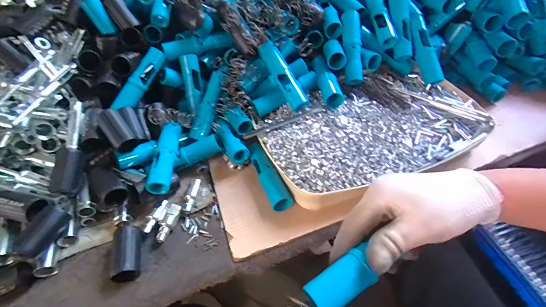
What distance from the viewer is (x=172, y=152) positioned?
403 millimetres

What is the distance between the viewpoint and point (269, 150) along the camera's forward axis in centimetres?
40.0

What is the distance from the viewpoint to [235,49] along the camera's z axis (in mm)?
475

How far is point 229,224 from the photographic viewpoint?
1.240 ft

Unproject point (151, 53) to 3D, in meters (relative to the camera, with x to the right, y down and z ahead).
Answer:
(-0.199, -0.164, 0.443)

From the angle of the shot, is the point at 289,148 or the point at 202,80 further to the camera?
the point at 202,80

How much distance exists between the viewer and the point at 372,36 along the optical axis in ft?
1.567

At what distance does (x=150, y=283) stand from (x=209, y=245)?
0.269ft

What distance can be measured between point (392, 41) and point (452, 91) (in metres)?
0.136

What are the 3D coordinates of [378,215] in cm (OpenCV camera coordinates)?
(9.5, 5.5, 24.4)

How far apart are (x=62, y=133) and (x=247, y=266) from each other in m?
0.356

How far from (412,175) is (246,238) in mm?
216

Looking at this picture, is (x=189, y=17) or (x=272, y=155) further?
(x=189, y=17)

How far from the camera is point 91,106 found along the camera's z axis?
16.80 inches

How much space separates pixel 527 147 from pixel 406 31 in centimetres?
28.4

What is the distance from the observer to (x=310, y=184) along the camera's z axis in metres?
0.350

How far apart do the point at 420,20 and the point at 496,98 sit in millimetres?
208

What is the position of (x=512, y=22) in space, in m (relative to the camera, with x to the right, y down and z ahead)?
(0.408, -0.224, 0.463)

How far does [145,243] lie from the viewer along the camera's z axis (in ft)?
1.221

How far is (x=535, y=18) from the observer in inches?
19.22

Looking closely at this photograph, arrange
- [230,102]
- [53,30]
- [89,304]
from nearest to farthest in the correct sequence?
[89,304] < [230,102] < [53,30]

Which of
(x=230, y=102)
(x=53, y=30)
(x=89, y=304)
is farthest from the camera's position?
(x=53, y=30)

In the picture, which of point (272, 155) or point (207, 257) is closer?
point (207, 257)
